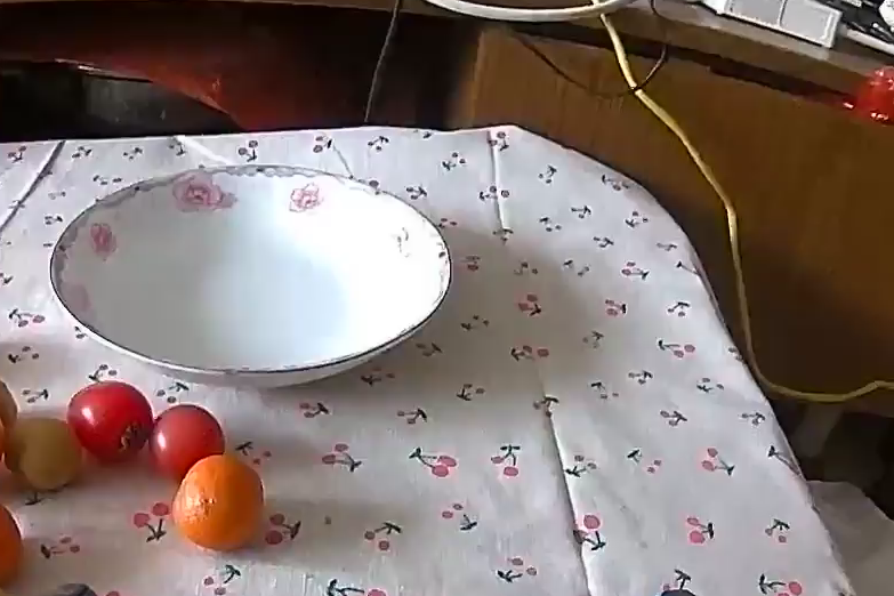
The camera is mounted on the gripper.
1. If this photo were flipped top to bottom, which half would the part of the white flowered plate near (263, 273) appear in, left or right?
Left
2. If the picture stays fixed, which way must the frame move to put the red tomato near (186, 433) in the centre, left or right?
Left
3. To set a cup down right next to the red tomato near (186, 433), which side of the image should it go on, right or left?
Left
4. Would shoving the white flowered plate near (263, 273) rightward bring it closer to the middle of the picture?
Yes
